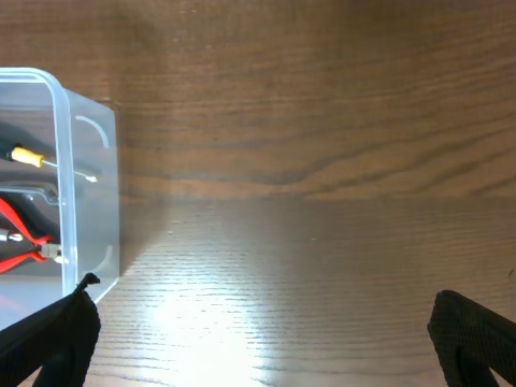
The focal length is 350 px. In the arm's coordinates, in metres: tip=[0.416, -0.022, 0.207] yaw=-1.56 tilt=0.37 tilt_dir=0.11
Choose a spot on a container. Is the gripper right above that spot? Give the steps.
Container: at (14, 101)
Spot straight below the gripper: (272, 216)
Gap right in the picture ≈ -0.235 m
Gap up in the picture ≈ 0.103 m
Picture right, in the arm's axes = (cos(yaw), sin(yaw)) = (cos(-1.56), sin(-1.56)) = (0.011, -1.000)
Picture up, in the arm's axes = (-sin(yaw), cos(yaw)) = (1.000, 0.011)
Move = gap right · picture right + gap up · picture up = -0.235 · (0.011, -1.000) + 0.103 · (1.000, 0.011) = (0.100, 0.236) m
New position = tip + move = (0.416, -0.022) + (0.100, 0.236) = (0.516, 0.214) m
Length of the move = √(0.100² + 0.236²) = 0.256 m
Lined up (within 0.02 m)? 0.256 ≥ 0.02, so no
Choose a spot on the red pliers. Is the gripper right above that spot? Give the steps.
Red pliers: at (45, 252)
Spot straight below the gripper: (272, 216)
Gap right in the picture ≈ -0.207 m
Gap up in the picture ≈ -0.034 m
Picture right, in the arm's axes = (cos(yaw), sin(yaw)) = (cos(-1.56), sin(-1.56)) = (0.011, -1.000)
Picture up, in the arm's axes = (-sin(yaw), cos(yaw)) = (1.000, 0.011)
Move = gap right · picture right + gap up · picture up = -0.207 · (0.011, -1.000) + (-0.034) · (1.000, 0.011) = (-0.036, 0.207) m
New position = tip + move = (0.416, -0.022) + (-0.036, 0.207) = (0.380, 0.185) m
Length of the move = √((-0.036)² + 0.207²) = 0.210 m
Lined up (within 0.02 m)? 0.210 ≥ 0.02, so no
